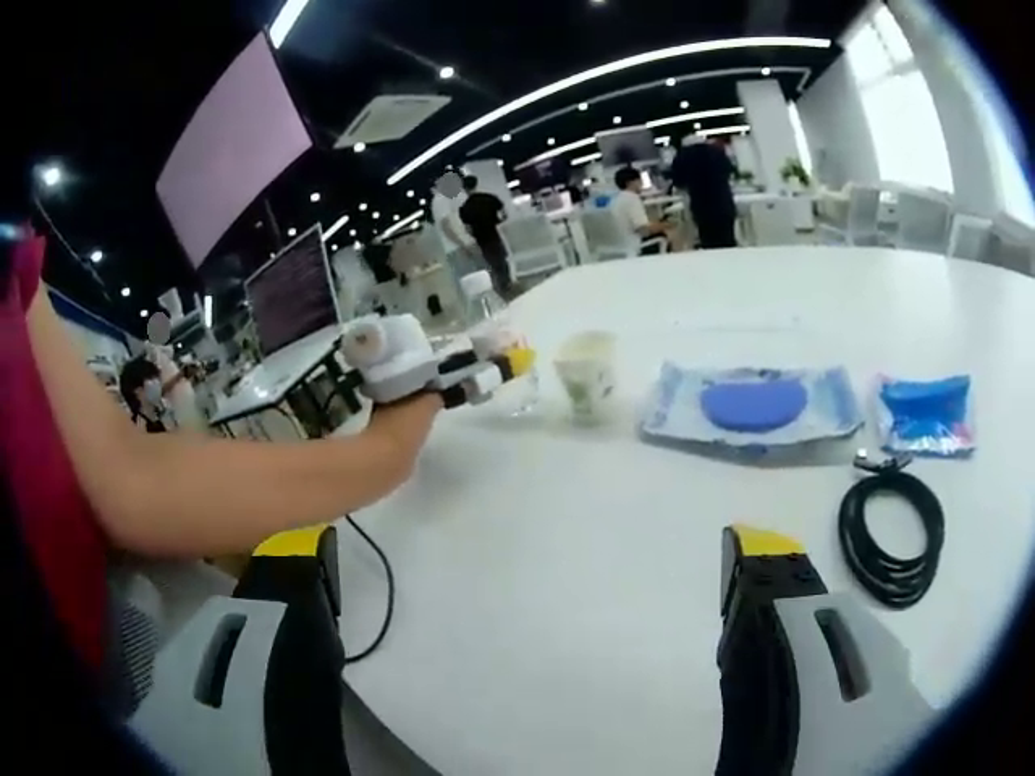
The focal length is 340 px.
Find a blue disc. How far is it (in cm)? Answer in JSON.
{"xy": [760, 408], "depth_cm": 25.6}
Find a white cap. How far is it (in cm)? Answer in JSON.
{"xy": [476, 283], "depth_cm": 37.0}
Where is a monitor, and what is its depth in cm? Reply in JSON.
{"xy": [293, 298], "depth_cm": 63.1}
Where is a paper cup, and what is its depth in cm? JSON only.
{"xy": [584, 362], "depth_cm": 31.9}
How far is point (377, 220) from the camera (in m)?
4.521
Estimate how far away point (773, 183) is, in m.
3.473
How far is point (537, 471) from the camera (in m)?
0.320
